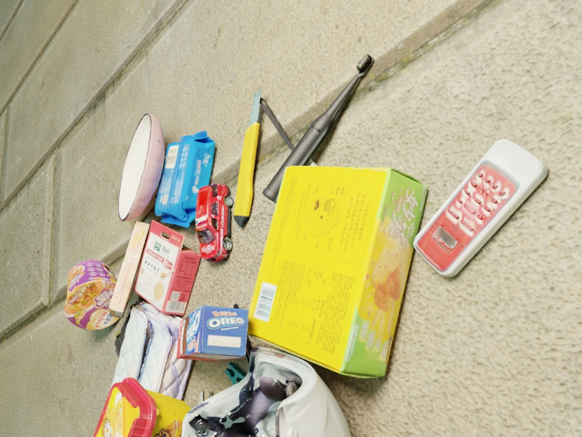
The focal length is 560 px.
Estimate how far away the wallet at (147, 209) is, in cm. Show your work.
Edges: (158, 185), (125, 223)
Actual size ≈ 9.5 cm
Size in the image = √((158 - 125)² + (223 - 185)²) = 50 px
Depth = focal length × actual size / size in the image = 560 × 9.5 / 50 = 106.4 cm
